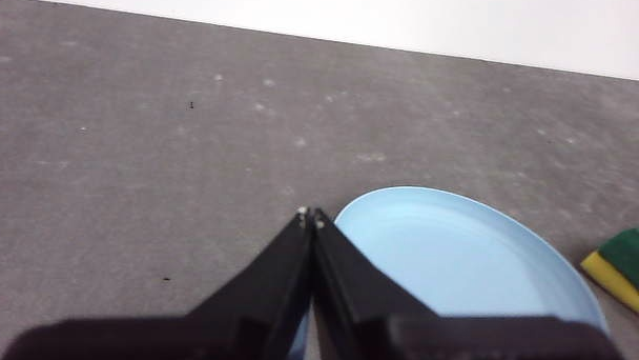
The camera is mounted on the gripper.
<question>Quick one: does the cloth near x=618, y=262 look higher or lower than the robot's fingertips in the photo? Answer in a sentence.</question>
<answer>In the photo, the cloth near x=618, y=262 appears lower than the robot's fingertips.</answer>
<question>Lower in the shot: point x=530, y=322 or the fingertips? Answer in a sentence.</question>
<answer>In the shot, point x=530, y=322 appears lower than the fingertips.</answer>
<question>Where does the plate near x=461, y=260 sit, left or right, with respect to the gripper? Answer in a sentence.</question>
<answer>The plate near x=461, y=260 lies to the gripper's right.</answer>
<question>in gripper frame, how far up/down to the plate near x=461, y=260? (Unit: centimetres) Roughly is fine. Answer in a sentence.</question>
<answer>The gripper's vertical error to the plate near x=461, y=260, expressed in its own frame, is 17 centimeters down.</answer>
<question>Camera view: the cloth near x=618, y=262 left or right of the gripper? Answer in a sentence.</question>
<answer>Relative to my fingers, the cloth near x=618, y=262 is on my right.</answer>
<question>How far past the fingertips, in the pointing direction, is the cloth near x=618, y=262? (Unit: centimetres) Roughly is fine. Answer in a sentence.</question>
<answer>The approach-axis offset between the TCP and the cloth near x=618, y=262 is 22 centimeters.</answer>
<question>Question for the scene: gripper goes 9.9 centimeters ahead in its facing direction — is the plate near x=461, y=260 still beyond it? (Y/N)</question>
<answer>Y.</answer>
